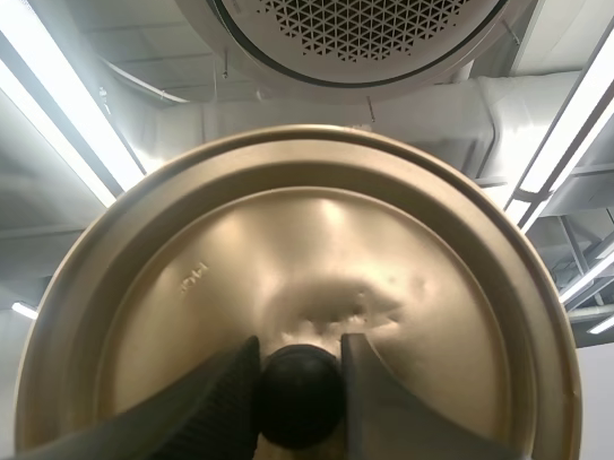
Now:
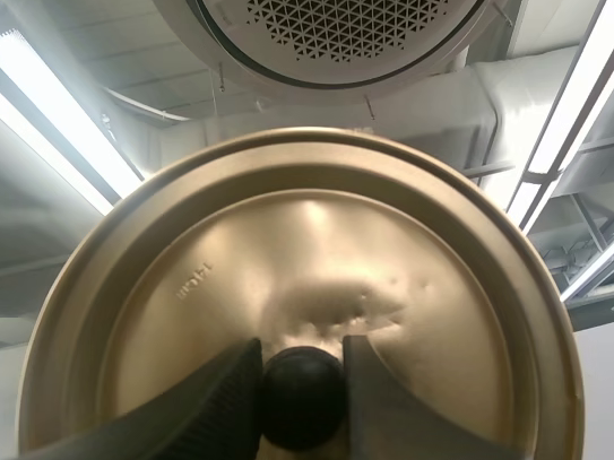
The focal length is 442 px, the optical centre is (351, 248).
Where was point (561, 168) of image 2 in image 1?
[552, 189]
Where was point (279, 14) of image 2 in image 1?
[291, 6]
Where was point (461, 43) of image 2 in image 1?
[468, 55]
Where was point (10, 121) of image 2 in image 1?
[3, 84]
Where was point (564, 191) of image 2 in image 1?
[553, 212]
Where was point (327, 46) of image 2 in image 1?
[335, 44]
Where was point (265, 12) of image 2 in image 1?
[276, 3]
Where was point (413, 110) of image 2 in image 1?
[413, 116]
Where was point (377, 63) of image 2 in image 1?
[382, 66]
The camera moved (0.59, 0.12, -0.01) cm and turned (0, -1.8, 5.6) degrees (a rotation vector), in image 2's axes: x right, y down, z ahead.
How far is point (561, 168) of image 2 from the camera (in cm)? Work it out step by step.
Match in image 1: (552, 189)
Lens distortion: small
Without the rotation = (552, 189) rotated by (0, 1.8, -5.6) degrees = (562, 168)
Parallax in x = 562 - 561 = 1 px, too small to triangulate
Estimated depth ~ 197.2 cm
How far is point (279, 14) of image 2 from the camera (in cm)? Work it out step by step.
Match in image 1: (291, 6)
Lens distortion: small
Without the rotation = (291, 6) rotated by (0, 1.8, -5.6) degrees = (282, 13)
Parallax in x = 282 - 279 = 3 px, too small to triangulate
Estimated depth ~ 102.9 cm
